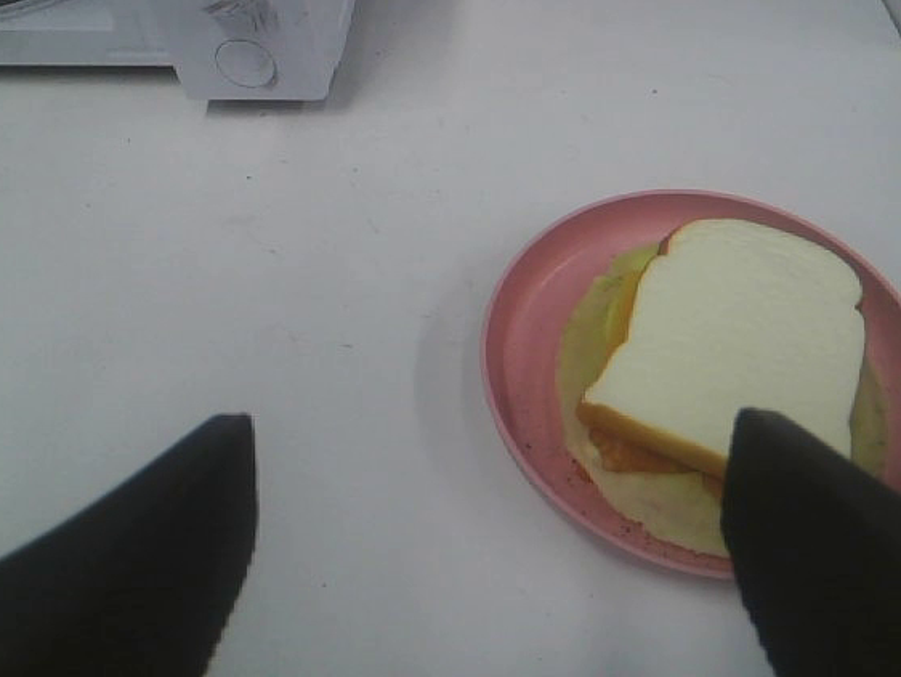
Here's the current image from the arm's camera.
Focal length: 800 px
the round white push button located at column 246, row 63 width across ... 36 mm
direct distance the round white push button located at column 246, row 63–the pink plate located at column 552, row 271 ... 235 mm
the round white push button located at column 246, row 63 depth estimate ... 498 mm
